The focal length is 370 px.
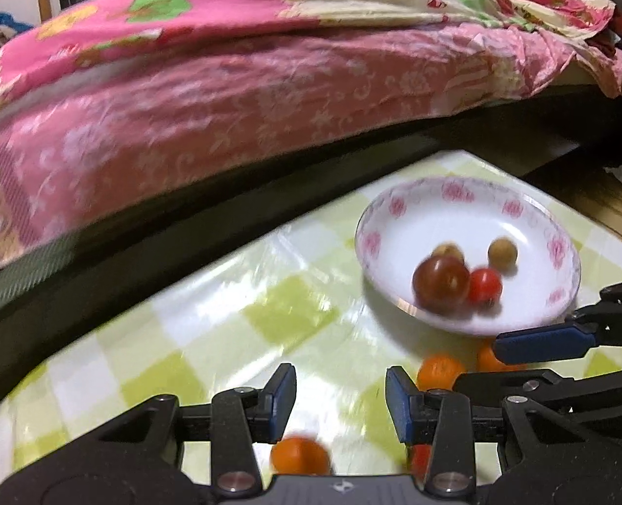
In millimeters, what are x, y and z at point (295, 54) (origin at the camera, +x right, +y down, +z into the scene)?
(-17, -183, 300)

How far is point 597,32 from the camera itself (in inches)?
28.07

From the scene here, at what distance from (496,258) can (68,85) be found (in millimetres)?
378

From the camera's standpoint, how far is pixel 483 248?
11.41 inches

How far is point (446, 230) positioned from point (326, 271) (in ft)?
0.377

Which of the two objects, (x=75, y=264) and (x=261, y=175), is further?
(x=261, y=175)

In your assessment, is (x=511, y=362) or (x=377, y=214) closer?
(x=511, y=362)

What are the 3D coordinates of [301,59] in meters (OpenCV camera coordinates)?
(-0.011, -0.177, 0.301)

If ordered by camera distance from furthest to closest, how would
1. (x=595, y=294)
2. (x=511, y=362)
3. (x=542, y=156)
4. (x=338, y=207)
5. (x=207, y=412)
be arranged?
(x=542, y=156), (x=338, y=207), (x=595, y=294), (x=511, y=362), (x=207, y=412)

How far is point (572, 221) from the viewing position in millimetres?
309

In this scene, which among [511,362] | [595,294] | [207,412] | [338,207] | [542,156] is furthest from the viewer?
[542,156]

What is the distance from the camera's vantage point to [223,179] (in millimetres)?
305

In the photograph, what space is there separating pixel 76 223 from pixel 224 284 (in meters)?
0.134

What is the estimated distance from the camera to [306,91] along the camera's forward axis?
0.306m

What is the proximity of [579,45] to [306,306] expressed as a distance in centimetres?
84.0

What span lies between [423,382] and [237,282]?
0.166 m

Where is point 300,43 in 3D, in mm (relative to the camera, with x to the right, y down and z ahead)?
(-13, -198, 304)

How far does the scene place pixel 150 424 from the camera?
8.2 centimetres

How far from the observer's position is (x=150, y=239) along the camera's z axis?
275mm

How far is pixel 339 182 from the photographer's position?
35.9cm

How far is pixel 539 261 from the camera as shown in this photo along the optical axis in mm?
264

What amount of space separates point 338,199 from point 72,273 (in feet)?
0.839

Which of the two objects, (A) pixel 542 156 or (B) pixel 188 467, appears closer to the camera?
(B) pixel 188 467
